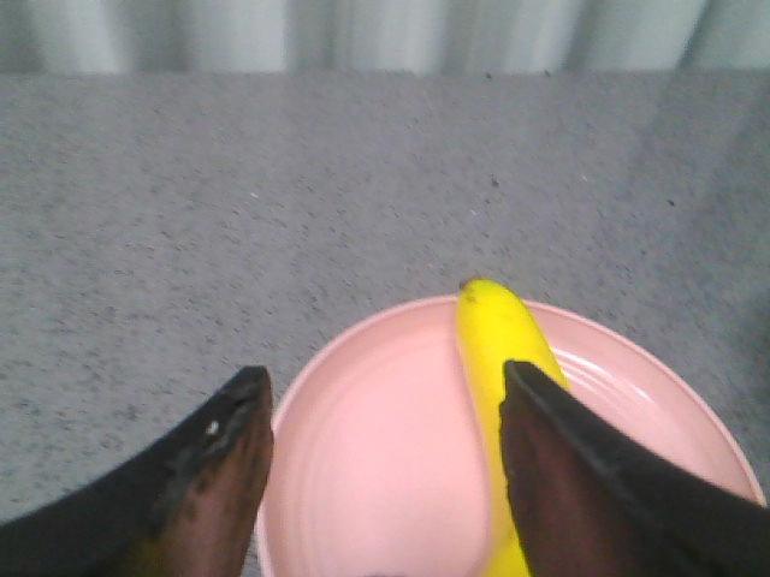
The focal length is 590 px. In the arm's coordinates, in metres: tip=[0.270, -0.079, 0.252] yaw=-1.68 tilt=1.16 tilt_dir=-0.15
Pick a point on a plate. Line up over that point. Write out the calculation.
Plate: pixel (375, 492)
Going straight down, the gripper lands: below the picture
Offset right in the picture ≈ 0.015 m
Offset up in the picture ≈ 0.055 m
Picture right, in the arm's axes = (cos(yaw), sin(yaw)) = (cos(-1.68), sin(-1.68)) = (-0.109, -0.994)
Picture up, in the arm's axes = (-sin(yaw), cos(yaw)) = (0.994, -0.109)
Move = offset right · picture right + offset up · picture up = 0.015 · (-0.109, -0.994) + 0.055 · (0.994, -0.109) = (0.053, -0.021) m
Goal = tip + move = (0.270, -0.079) + (0.053, -0.021) = (0.323, -0.100) m
Length of the move = √(0.053² + (-0.021)²) = 0.057 m
Lined up already (within 0.02 m)? 0.057 ≥ 0.02, so no
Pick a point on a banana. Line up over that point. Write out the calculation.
Banana: pixel (498, 329)
Going straight down, the gripper lands: below the picture
Offset right in the picture ≈ 0.064 m
Offset up in the picture ≈ 0.113 m
Picture right, in the arm's axes = (cos(yaw), sin(yaw)) = (cos(-1.68), sin(-1.68)) = (-0.109, -0.994)
Picture up, in the arm's axes = (-sin(yaw), cos(yaw)) = (0.994, -0.109)
Move = offset right · picture right + offset up · picture up = 0.064 · (-0.109, -0.994) + 0.113 · (0.994, -0.109) = (0.105, -0.076) m
Goal = tip + move = (0.270, -0.079) + (0.105, -0.076) = (0.375, -0.155) m
Length of the move = √(0.105² + (-0.076)²) = 0.130 m
Lined up already (within 0.02 m)? 0.130 ≥ 0.02, so no
